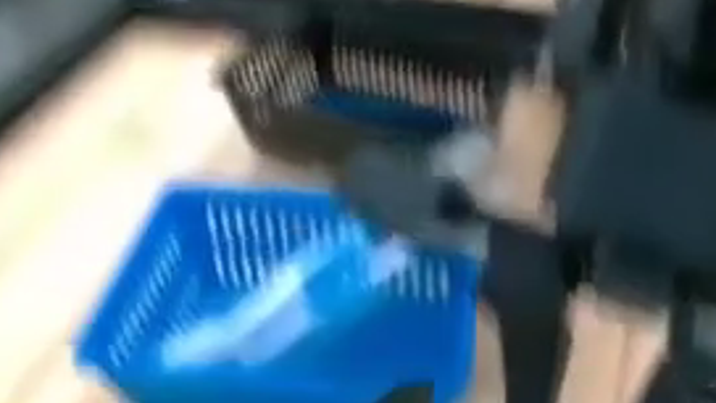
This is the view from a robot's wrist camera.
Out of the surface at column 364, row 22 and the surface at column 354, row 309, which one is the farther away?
The surface at column 364, row 22.
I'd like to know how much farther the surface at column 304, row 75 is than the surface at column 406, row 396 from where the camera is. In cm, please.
About 46.8cm.
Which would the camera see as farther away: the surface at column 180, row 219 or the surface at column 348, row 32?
The surface at column 348, row 32.
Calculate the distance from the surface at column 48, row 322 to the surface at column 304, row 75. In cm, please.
About 22.5cm.
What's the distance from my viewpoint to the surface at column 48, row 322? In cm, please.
About 43.7cm.
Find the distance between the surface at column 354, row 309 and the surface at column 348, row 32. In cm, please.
About 23.7cm.
